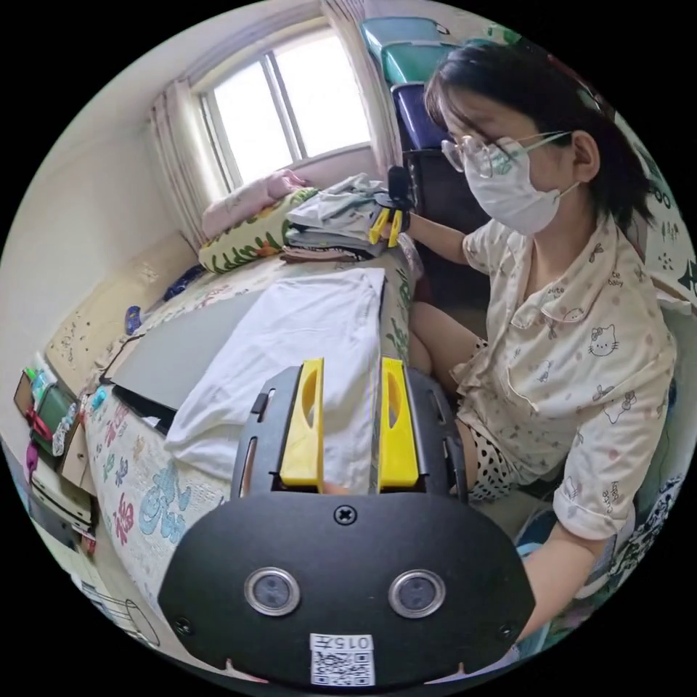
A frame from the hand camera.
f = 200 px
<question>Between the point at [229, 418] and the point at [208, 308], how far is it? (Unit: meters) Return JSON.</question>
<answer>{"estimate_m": 0.956}</answer>
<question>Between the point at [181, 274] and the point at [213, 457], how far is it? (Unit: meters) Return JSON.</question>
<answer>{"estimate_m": 3.859}</answer>
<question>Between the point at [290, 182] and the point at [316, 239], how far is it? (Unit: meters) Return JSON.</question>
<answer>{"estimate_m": 1.096}</answer>
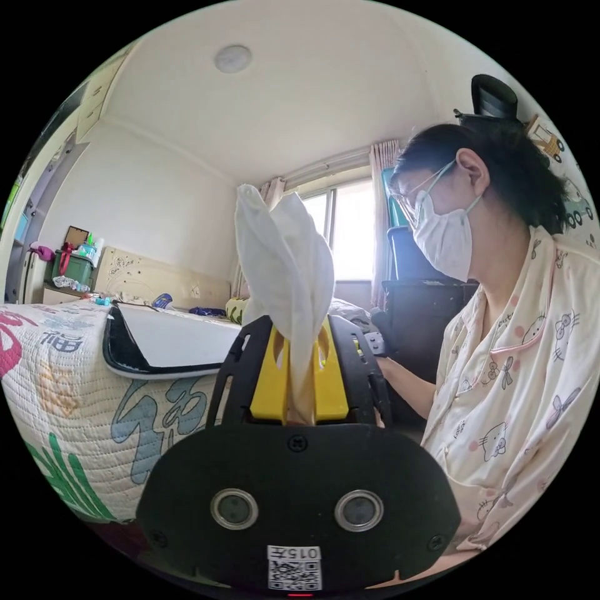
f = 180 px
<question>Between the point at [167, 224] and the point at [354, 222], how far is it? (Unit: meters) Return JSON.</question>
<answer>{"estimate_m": 3.853}</answer>
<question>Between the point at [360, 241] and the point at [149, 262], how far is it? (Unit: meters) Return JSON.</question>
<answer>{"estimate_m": 4.095}</answer>
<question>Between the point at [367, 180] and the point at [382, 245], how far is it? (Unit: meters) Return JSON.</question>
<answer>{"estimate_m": 1.886}</answer>
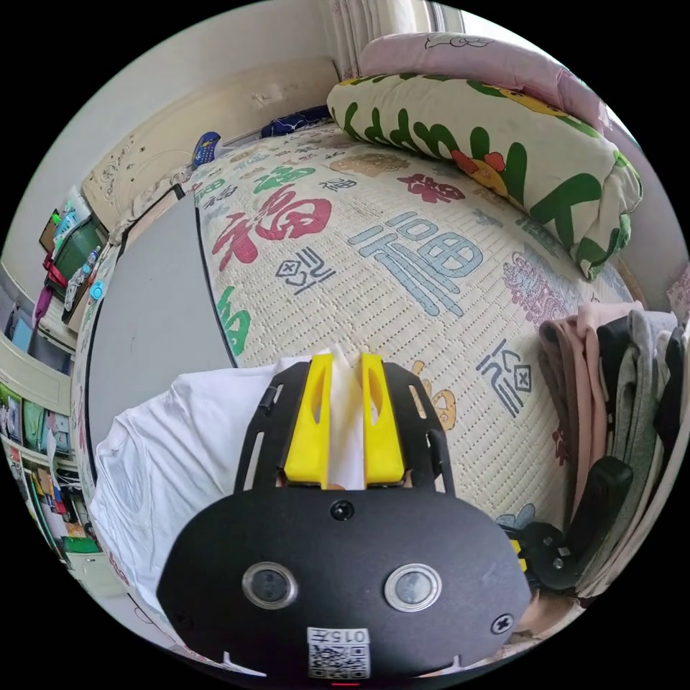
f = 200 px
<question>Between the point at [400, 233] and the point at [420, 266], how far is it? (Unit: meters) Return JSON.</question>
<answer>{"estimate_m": 0.100}</answer>
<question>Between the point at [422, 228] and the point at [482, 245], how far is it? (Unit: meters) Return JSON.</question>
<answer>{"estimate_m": 0.138}</answer>
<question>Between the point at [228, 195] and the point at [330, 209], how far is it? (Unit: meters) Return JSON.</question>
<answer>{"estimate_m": 0.548}</answer>
